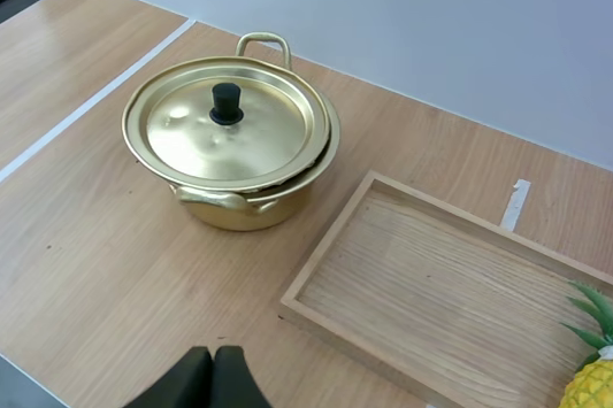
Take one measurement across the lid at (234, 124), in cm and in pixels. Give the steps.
Real span ≈ 17.0 cm
Edge pixels: (123, 124), (329, 124)
Apparent span = 329 - 123 = 206 px
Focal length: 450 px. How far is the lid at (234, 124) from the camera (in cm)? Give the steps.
Distance from the camera = focal length × real span / apparent span = 450 × 17.0 / 206 = 37.1 cm
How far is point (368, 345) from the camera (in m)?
0.318
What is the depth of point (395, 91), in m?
0.509
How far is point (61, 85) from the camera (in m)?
0.520
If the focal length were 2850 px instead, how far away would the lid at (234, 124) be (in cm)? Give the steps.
Distance from the camera = focal length × real span / apparent span = 2850 × 17.0 / 206 = 235.2 cm
